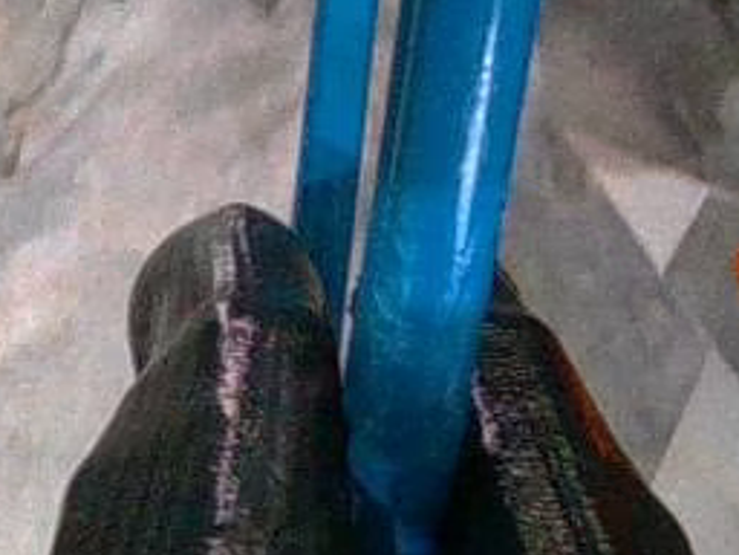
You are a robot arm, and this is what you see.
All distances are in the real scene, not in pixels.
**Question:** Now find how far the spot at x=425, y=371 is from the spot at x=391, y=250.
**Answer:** 0.7 centimetres

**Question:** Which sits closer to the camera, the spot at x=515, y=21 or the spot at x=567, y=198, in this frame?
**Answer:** the spot at x=515, y=21

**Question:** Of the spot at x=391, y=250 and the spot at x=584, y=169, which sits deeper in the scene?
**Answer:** the spot at x=584, y=169

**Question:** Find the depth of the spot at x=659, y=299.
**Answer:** 94.8 centimetres

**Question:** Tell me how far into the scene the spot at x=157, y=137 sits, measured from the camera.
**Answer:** 87.2 centimetres

